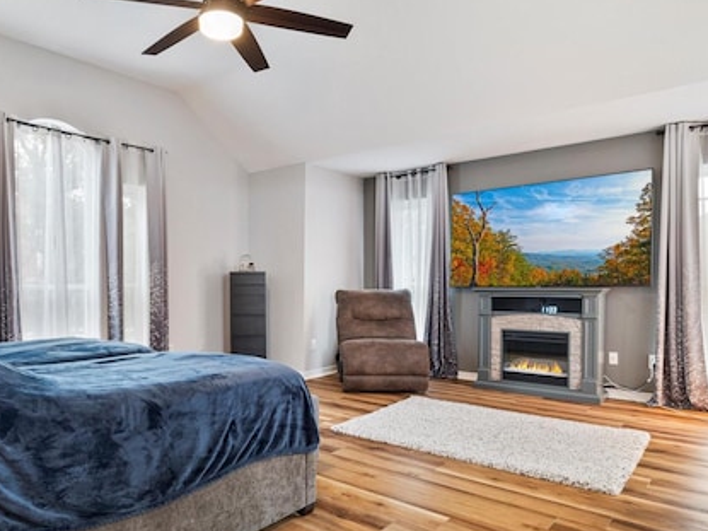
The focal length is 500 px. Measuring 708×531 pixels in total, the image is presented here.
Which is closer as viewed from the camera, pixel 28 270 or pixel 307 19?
pixel 307 19

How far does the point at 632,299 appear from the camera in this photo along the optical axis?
5026mm

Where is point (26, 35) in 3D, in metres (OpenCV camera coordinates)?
(-2.54, -1.79, 3.62)

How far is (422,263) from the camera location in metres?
5.94

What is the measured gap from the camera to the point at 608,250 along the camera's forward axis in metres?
5.01

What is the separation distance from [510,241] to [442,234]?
699 mm

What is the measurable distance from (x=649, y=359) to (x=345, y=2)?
13.0ft

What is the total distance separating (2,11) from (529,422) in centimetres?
481

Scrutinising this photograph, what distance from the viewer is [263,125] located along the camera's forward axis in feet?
16.7

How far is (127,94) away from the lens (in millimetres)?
4506

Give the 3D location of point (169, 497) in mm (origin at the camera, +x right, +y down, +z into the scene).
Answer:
(-625, 789, 1598)

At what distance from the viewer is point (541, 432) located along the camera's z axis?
11.9 feet

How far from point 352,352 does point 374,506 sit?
251 cm

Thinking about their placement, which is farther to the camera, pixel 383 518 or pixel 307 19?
pixel 307 19

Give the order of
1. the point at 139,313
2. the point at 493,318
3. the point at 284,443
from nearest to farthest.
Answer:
the point at 284,443, the point at 139,313, the point at 493,318

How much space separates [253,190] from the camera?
19.2 feet

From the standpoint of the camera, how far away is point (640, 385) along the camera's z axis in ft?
16.1

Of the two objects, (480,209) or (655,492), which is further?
(480,209)

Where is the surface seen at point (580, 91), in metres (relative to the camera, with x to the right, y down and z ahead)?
(1.61, -1.26, 4.02)

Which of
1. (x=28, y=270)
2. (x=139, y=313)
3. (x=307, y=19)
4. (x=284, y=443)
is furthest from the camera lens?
(x=139, y=313)

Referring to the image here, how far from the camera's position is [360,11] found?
3626mm

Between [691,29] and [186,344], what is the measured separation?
181 inches

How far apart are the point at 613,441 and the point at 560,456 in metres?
0.58
